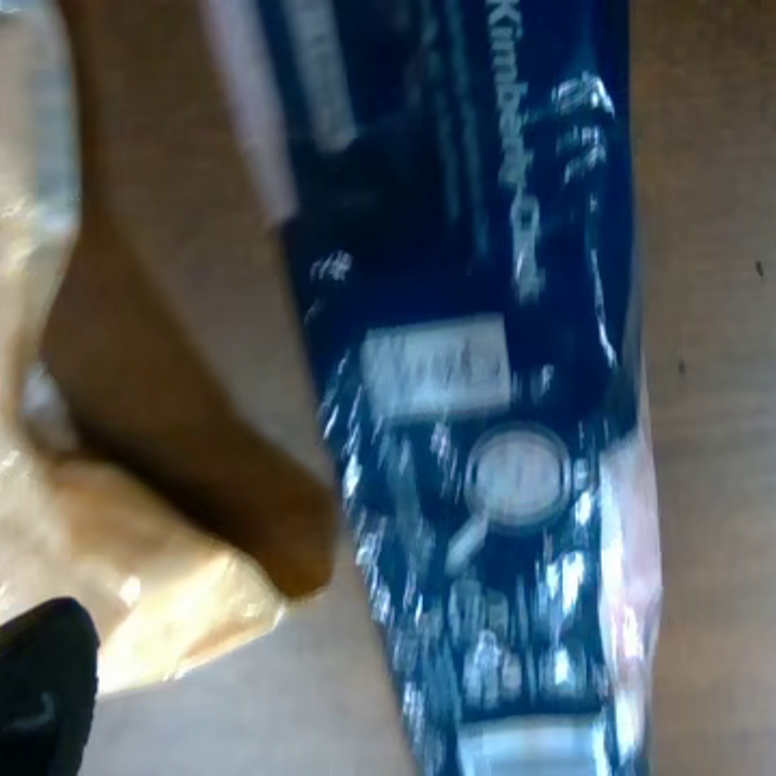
[request] Along the approach vector, what's the offset from the TCP to the blue box located at <486, 389>? [cm] Tell me briefly.
[reply] Roughly 2.8 cm.
[request] vertical gripper-frame offset to the blue box located at <486, 389>? [cm] Tell me briefly.
[reply] You need 2.4 cm up.
